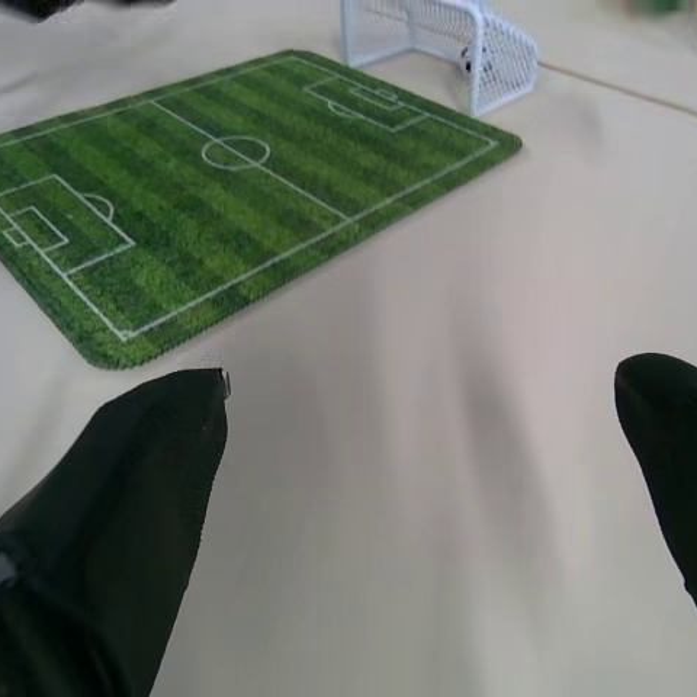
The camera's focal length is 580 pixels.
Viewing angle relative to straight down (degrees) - 45 deg
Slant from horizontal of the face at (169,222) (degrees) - 1 deg
